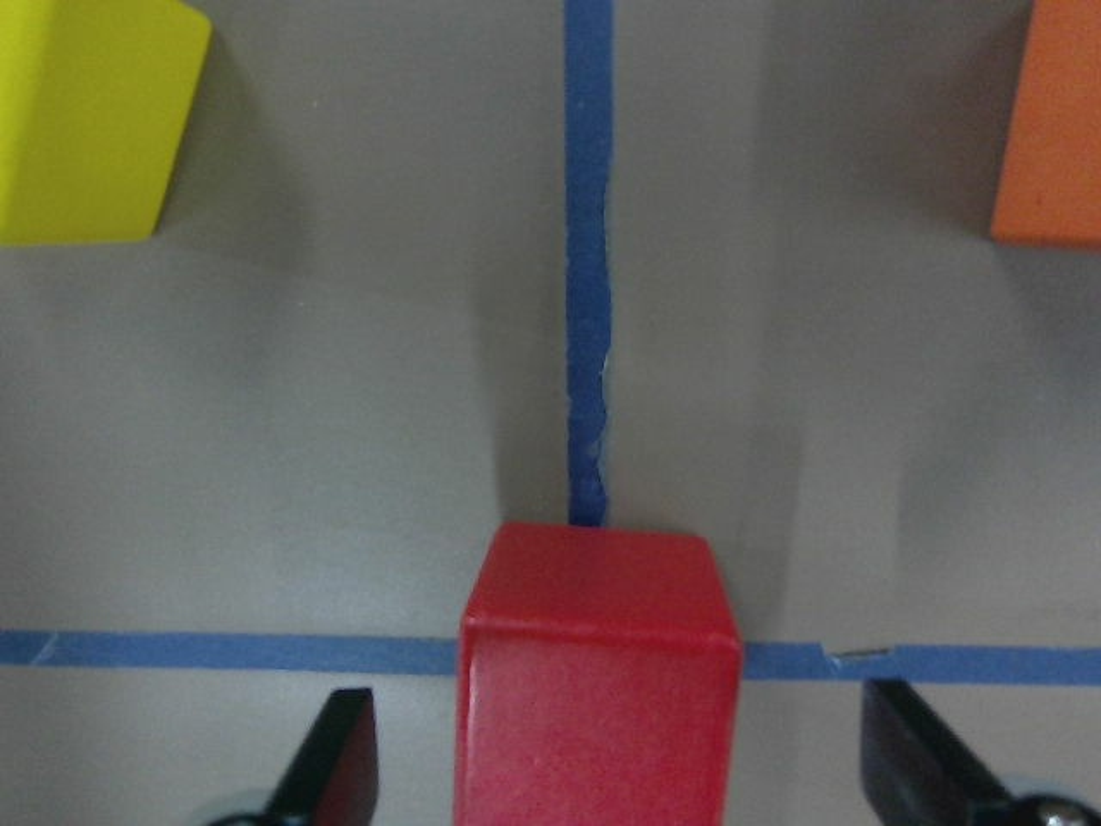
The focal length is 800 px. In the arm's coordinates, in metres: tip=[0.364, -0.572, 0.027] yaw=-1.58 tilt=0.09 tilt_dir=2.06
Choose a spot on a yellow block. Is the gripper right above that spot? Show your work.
Yellow block: at (97, 73)
Spot straight below the gripper: (612, 701)
Offset right in the image ≈ -0.085 m
Offset up in the image ≈ 0.120 m
Image right, in the arm's axes = (cos(yaw), sin(yaw)) = (cos(-1.58), sin(-1.58)) = (-0.009, -1.000)
Image up, in the arm's axes = (-sin(yaw), cos(yaw)) = (1.000, -0.009)
Move = offset right * image right + offset up * image up = -0.085 * (-0.009, -1.000) + 0.120 * (1.000, -0.009) = (0.121, 0.084) m
Goal = tip + move = (0.364, -0.572) + (0.121, 0.084) = (0.485, -0.488) m
Distance to move = sqrt(0.121^2 + 0.084^2) = 0.147 m
Lined up (within 0.02 m)? 0.147 >= 0.02, so no
